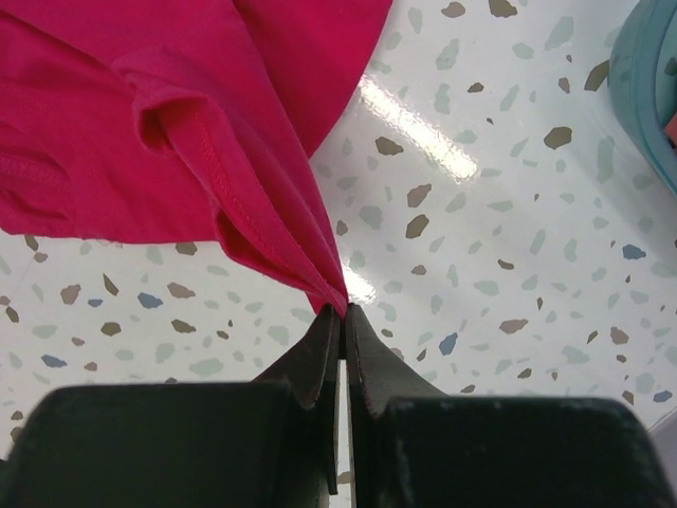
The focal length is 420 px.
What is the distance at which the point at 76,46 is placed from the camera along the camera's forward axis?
0.771 feet

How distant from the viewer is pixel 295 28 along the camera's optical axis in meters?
0.25

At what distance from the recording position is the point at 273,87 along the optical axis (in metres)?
0.26

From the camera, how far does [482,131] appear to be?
27.9 centimetres

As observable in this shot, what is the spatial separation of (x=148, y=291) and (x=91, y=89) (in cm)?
14.3

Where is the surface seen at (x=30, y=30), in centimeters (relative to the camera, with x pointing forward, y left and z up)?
(23.7, 18.2, 13.2)

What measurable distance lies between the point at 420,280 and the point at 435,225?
44 mm

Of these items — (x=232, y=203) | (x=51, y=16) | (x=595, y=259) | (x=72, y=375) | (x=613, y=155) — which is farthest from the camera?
(x=72, y=375)

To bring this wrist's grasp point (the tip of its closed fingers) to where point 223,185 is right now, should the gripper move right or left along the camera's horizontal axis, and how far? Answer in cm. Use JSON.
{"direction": "left", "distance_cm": 5.3}

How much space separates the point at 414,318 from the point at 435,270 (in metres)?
0.04

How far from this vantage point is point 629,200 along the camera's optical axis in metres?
0.30

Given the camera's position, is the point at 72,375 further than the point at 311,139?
Yes

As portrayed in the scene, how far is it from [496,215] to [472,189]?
0.03 meters

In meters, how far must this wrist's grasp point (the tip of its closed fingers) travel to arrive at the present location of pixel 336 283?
0.01

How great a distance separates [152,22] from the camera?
23.5 centimetres

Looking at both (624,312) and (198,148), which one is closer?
(198,148)

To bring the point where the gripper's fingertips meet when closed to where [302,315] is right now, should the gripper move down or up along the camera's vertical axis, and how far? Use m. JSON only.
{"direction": "down", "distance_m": 0.025}

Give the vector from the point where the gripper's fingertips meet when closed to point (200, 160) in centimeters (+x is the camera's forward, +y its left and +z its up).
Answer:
(4.2, 6.6, 6.4)

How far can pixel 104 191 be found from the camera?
278 mm

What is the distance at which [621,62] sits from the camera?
23.7cm

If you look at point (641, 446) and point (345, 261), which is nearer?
point (641, 446)

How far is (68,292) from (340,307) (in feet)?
0.91

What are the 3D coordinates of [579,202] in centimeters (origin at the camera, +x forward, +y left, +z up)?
(29.8, -16.7, 4.2)

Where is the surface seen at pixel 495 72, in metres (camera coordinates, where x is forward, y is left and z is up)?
(0.266, -0.096, 0.121)

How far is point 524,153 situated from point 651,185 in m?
0.10

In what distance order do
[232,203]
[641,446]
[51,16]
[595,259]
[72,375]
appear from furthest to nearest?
[72,375], [595,259], [51,16], [232,203], [641,446]

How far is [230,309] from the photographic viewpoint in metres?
0.32
